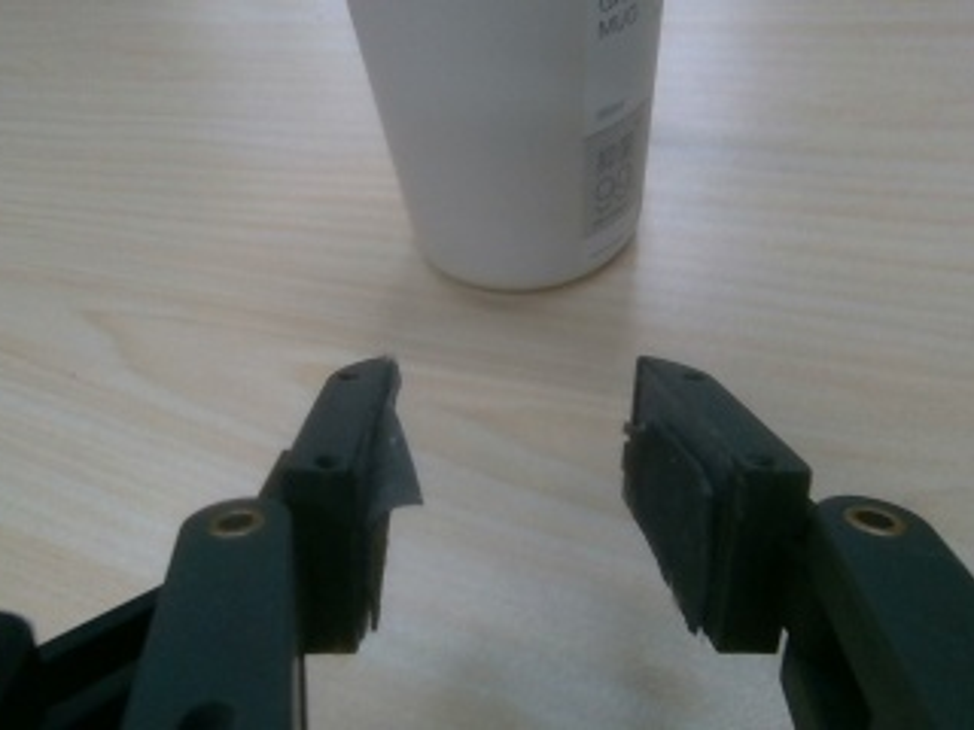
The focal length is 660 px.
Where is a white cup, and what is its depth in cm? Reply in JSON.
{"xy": [512, 80], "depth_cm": 13.9}
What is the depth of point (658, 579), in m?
0.14
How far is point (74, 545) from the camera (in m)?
0.17
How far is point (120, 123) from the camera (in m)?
0.31
